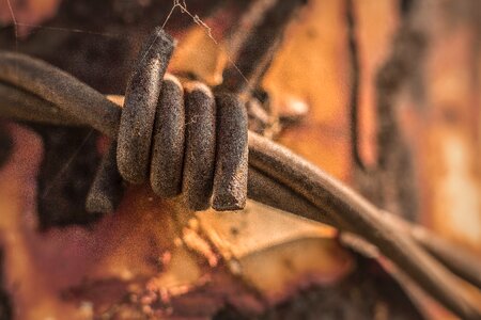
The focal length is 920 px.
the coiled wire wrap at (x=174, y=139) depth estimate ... 5.9 cm
